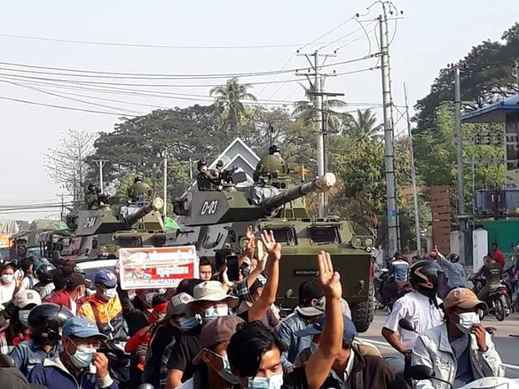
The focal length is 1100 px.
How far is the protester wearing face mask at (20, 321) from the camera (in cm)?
764.1
